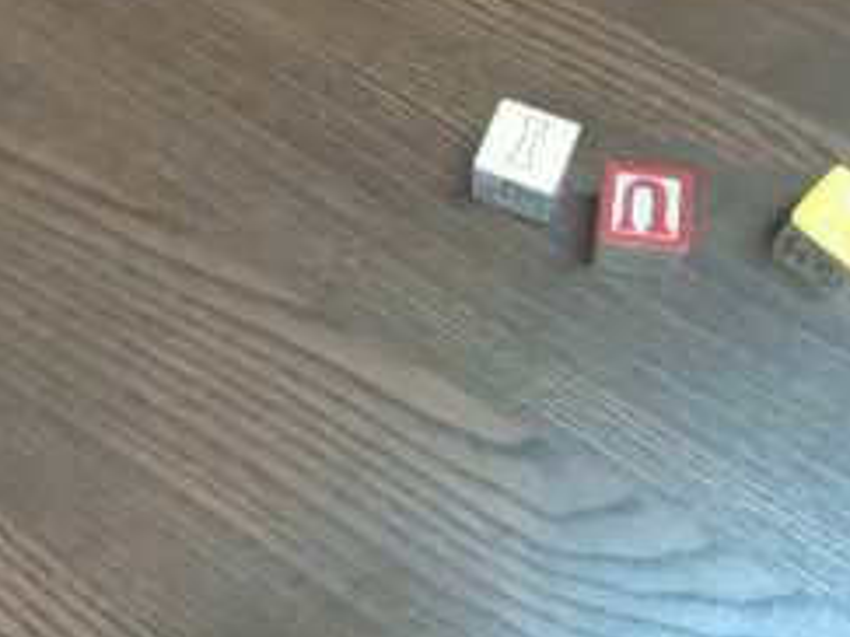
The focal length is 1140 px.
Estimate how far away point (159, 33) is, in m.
0.455
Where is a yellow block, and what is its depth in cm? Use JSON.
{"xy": [844, 215], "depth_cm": 38.6}
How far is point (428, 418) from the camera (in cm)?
39.6
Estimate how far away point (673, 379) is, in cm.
39.8
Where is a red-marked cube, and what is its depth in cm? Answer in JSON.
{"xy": [641, 239], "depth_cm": 38.6}
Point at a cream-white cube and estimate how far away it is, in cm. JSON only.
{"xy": [519, 176], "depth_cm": 39.5}
